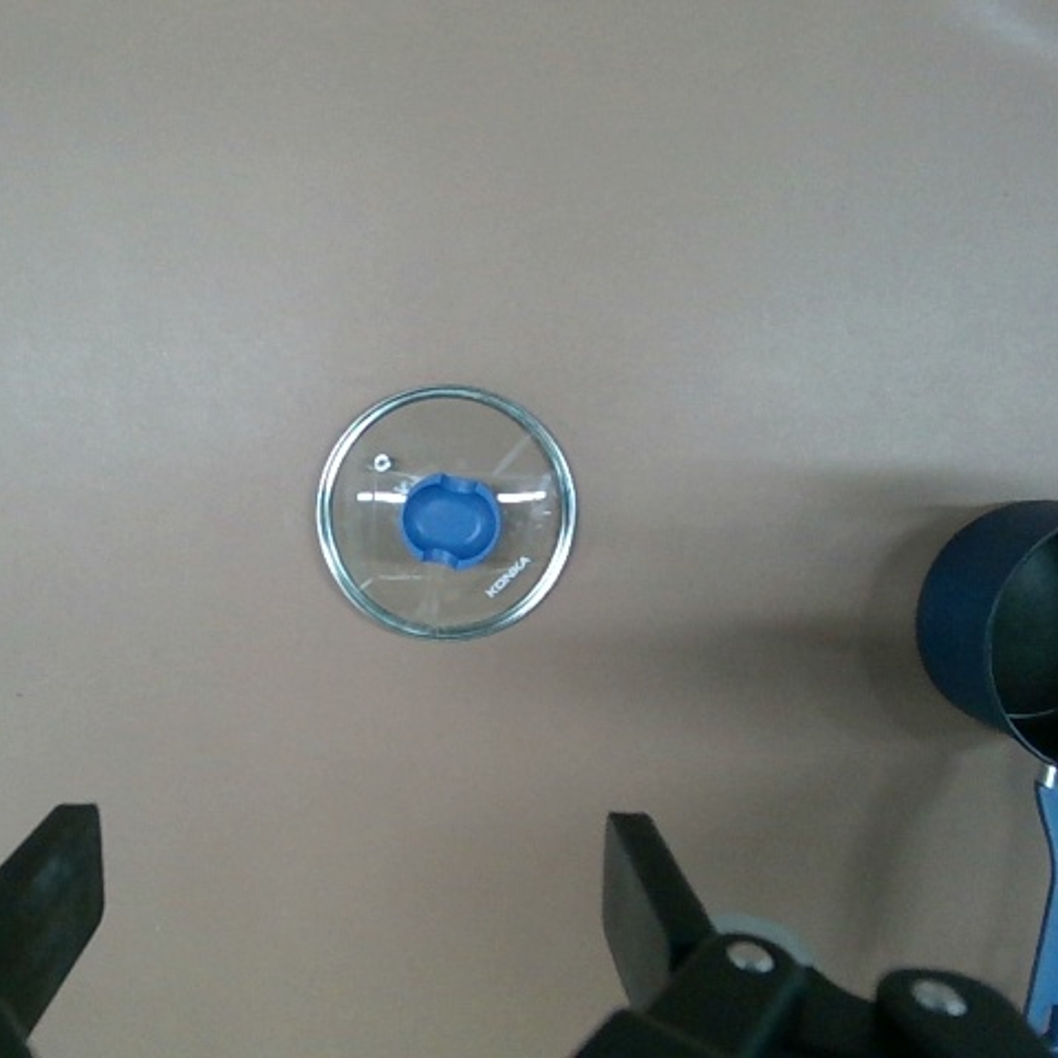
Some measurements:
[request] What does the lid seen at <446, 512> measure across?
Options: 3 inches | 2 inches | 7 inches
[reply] 7 inches
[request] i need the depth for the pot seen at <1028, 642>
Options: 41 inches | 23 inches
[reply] 23 inches
